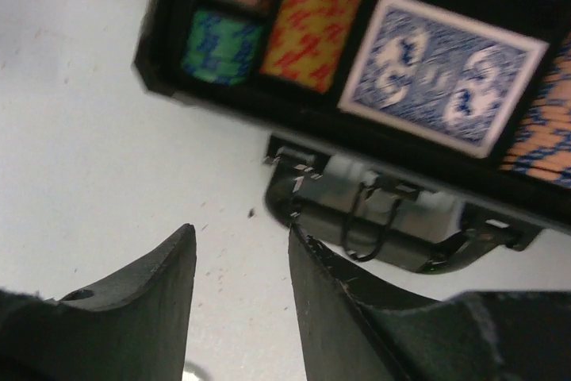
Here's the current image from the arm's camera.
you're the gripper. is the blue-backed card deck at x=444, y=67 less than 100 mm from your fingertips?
no
